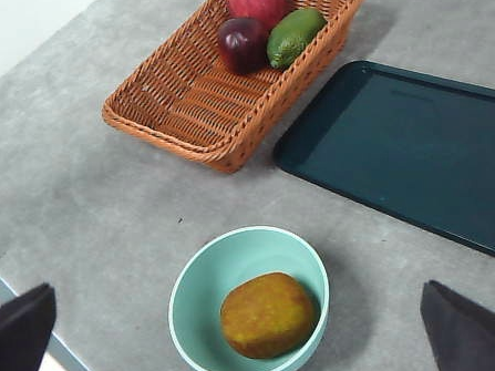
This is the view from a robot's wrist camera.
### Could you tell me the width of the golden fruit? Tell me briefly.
The golden fruit: about 70mm.

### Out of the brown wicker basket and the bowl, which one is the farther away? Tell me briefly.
The more distant is the brown wicker basket.

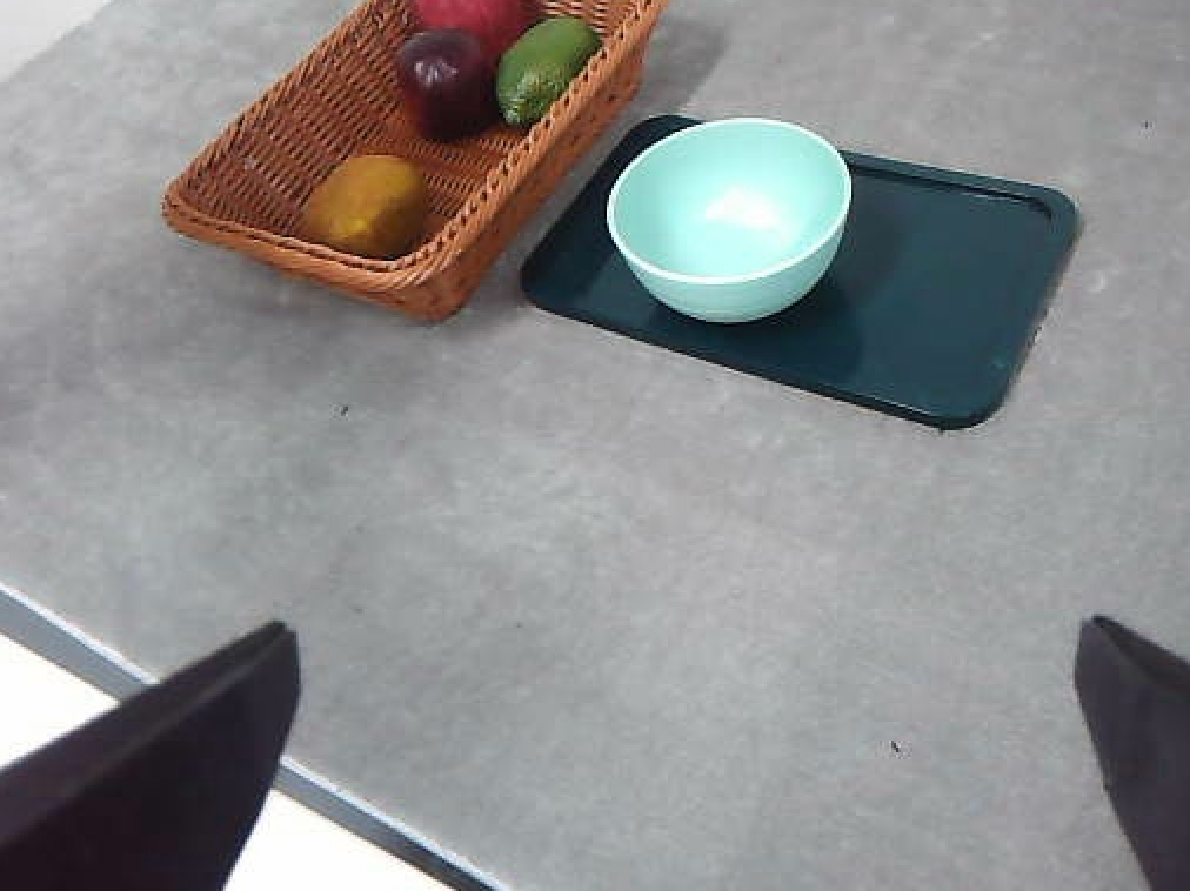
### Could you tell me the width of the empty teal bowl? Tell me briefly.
The empty teal bowl: about 120mm.

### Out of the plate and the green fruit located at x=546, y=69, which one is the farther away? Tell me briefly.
The more distant is the green fruit.

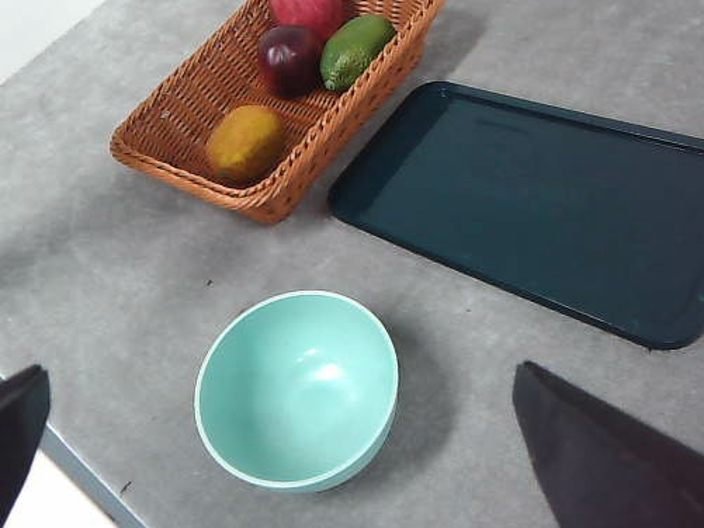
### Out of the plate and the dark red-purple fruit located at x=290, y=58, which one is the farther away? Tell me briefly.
The more distant is the dark red-purple fruit.

